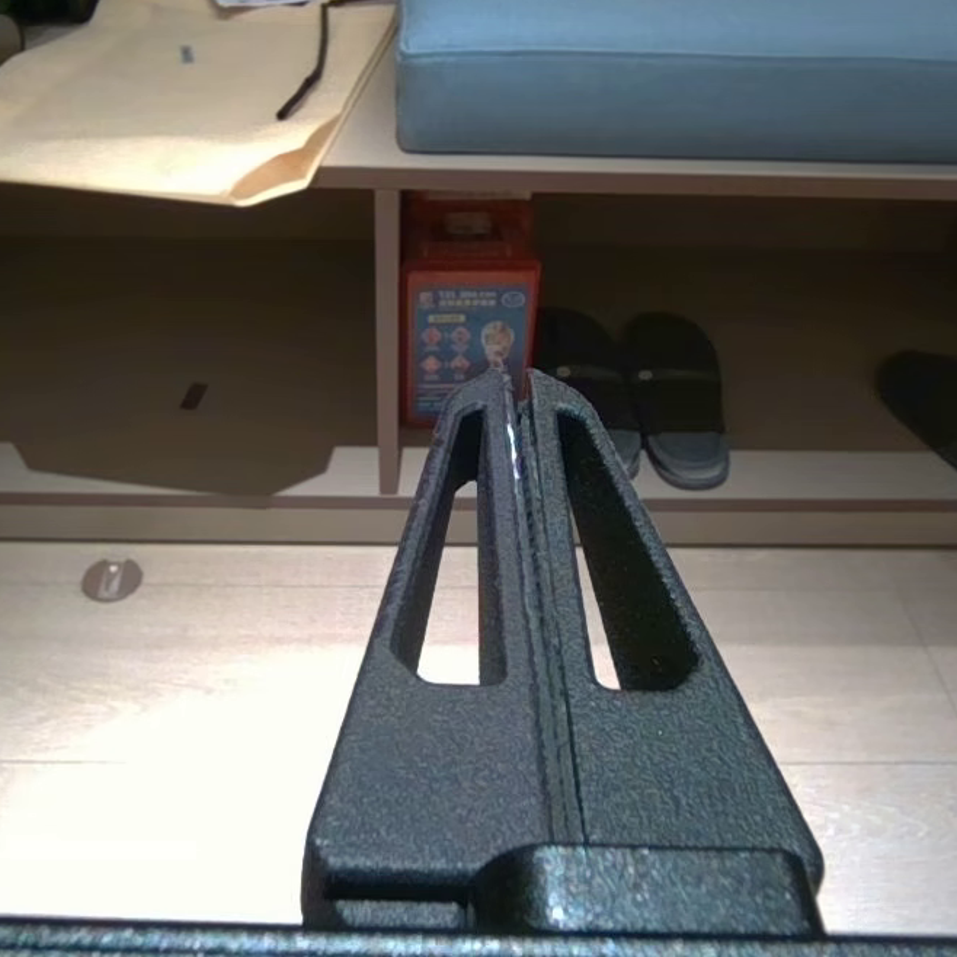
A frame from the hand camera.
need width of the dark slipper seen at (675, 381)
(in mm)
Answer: 99
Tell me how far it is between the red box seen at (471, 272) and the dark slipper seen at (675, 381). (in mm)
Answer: 282
